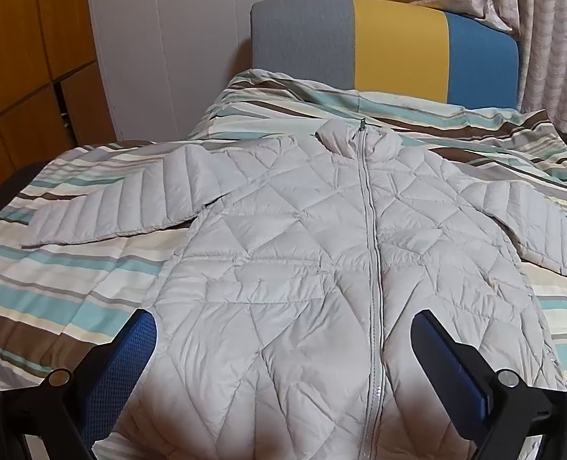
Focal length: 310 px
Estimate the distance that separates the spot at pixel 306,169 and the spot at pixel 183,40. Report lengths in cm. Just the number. 121.7
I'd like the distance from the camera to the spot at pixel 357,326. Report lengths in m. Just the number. 0.292
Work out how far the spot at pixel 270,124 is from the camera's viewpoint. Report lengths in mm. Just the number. 760
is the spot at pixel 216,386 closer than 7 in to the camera no
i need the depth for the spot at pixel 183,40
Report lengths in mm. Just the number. 1261
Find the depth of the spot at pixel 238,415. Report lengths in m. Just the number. 0.233
